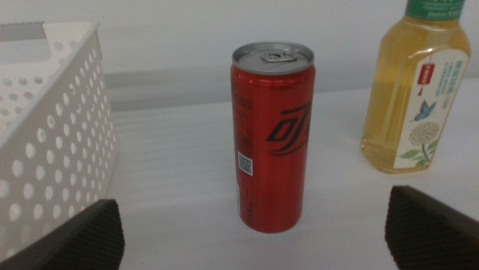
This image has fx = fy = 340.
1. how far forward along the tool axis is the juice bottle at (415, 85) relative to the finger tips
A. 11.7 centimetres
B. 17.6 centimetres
B
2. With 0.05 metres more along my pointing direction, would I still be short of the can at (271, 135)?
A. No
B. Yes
B
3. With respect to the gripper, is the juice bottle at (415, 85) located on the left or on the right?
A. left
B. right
B
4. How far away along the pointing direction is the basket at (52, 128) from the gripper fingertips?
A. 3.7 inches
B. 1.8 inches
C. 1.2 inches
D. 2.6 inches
A
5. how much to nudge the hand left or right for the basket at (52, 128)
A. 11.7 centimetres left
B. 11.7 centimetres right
A
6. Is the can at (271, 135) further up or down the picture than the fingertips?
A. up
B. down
A
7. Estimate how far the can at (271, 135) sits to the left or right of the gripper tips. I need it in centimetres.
1.7 centimetres right
